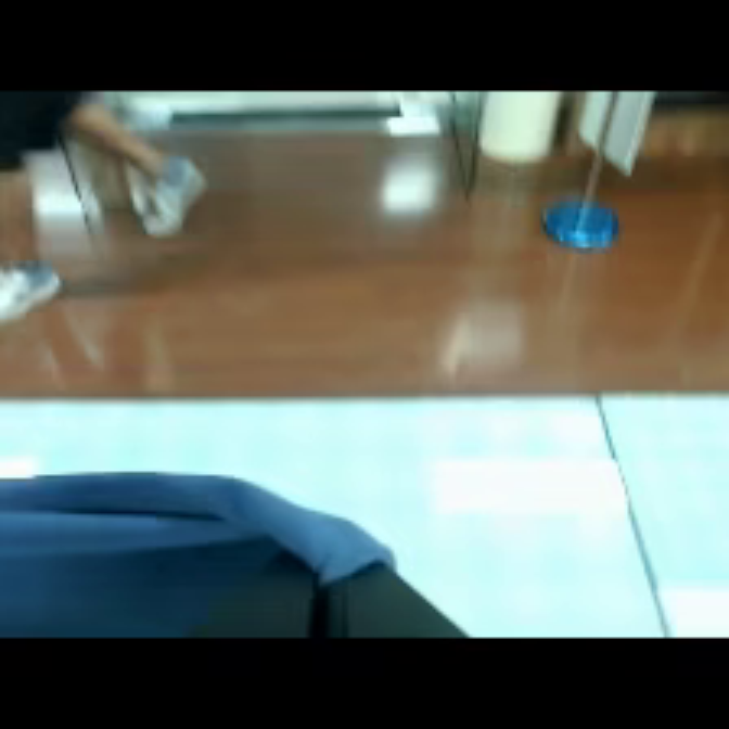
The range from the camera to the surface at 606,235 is 108.1 centimeters.
